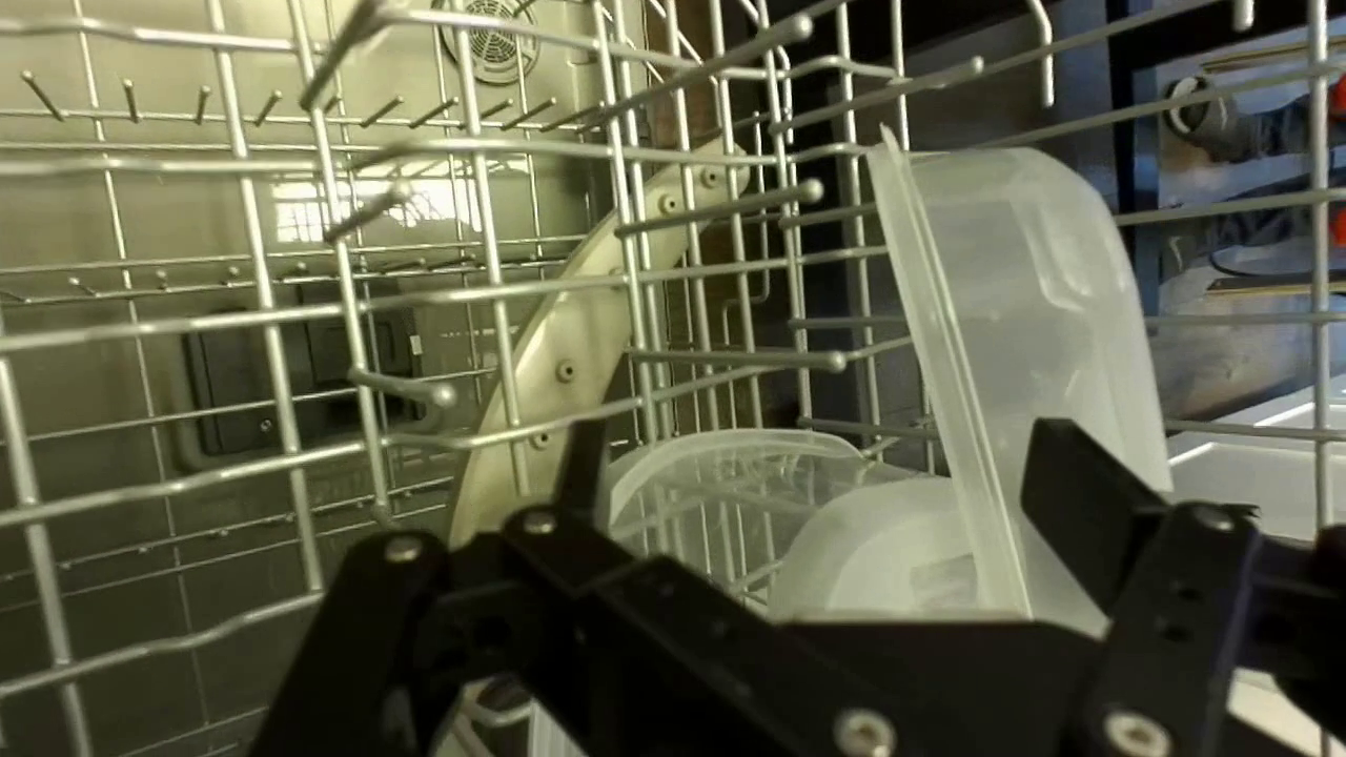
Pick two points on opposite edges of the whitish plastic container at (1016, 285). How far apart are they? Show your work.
Real size ≈ 6.1 cm
Edge pixels: (930, 396), (1145, 339)
Apparent size = √((1145 - 930)² + (396 - 339)²) = 222 px
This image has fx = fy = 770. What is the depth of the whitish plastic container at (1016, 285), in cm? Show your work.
Depth = focal length · real size / apparent size = 770 · 6.1 / 222 = 21.2 cm
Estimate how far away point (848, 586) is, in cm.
18.5
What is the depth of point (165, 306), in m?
0.450
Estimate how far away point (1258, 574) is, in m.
0.108
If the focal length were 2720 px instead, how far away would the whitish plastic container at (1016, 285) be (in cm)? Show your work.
Depth = focal length · real size / apparent size = 2720 · 6.1 / 222 = 74.7 cm
